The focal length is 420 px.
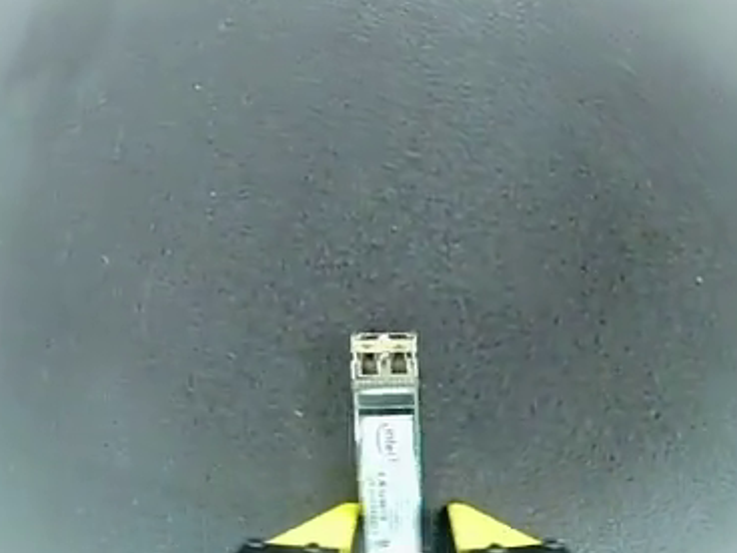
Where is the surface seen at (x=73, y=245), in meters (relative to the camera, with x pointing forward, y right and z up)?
(0.105, -0.089, 0.013)

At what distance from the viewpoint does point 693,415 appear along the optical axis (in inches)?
3.36

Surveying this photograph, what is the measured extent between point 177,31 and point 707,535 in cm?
23.2

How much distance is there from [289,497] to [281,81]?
10.7 centimetres

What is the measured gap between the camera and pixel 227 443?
95 mm

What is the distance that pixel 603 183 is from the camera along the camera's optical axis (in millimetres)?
94

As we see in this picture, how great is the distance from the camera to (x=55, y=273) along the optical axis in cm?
10.5

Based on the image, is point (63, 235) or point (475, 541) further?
point (63, 235)

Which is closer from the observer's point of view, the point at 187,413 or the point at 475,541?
the point at 475,541

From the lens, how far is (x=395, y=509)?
0.290 feet

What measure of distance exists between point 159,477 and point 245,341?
4.7cm

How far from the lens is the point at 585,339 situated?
91mm

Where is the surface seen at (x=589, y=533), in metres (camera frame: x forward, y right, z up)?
(0.084, 0.058, -0.066)

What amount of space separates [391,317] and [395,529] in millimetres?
52

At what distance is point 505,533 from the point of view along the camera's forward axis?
3.03 inches

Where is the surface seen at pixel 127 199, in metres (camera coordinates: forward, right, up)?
(0.104, -0.068, 0.024)

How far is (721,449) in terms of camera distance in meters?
0.083

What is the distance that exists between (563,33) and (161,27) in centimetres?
12.5

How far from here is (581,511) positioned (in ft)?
0.280

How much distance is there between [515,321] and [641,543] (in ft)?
0.253

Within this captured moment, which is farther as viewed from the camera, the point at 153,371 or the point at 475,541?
the point at 153,371
